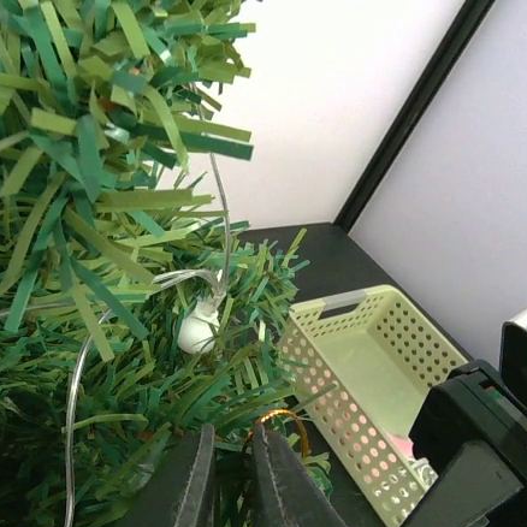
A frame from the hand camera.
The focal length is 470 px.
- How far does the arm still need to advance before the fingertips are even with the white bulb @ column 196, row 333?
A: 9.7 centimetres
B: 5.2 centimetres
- B
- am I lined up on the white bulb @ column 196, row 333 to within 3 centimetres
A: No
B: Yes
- B
